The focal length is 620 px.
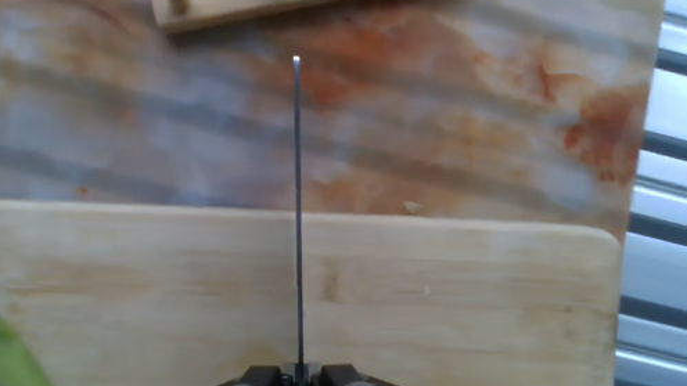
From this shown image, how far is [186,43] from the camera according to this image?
0.285m

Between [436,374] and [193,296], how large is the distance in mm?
113

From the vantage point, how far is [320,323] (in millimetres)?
276

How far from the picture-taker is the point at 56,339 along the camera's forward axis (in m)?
0.266

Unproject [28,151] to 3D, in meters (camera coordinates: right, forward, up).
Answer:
(-0.143, 0.280, 0.019)

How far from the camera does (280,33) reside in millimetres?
288

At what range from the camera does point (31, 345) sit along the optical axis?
0.265 meters

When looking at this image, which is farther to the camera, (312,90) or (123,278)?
(312,90)

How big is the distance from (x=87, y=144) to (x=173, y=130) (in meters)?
0.039

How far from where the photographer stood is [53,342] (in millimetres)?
266

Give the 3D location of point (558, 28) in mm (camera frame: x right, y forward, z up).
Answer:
(100, 299, 77)

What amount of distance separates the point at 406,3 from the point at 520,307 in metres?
0.148

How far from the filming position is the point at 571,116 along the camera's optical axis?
30.0 cm

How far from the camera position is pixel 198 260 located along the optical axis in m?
0.271

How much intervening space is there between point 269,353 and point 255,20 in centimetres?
15.1

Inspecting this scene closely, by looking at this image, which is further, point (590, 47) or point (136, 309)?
point (590, 47)

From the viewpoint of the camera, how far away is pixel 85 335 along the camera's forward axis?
26.7cm

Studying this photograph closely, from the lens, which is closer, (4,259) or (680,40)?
(4,259)

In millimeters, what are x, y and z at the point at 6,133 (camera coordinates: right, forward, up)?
(-153, 279, 27)

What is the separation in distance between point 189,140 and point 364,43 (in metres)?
0.093

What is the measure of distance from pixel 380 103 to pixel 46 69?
0.503ft
